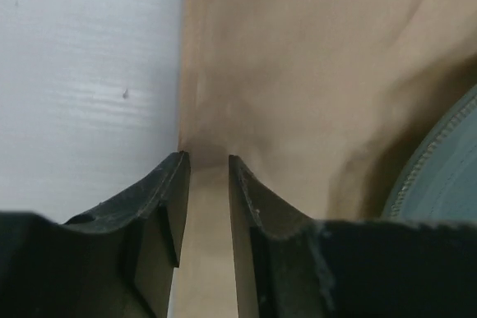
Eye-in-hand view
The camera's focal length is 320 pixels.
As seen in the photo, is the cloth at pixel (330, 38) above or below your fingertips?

above

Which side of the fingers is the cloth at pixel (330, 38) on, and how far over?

right by 0.050m

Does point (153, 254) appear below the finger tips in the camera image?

yes

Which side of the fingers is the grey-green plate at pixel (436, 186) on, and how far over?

right by 0.114m

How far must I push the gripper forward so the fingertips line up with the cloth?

0.029m

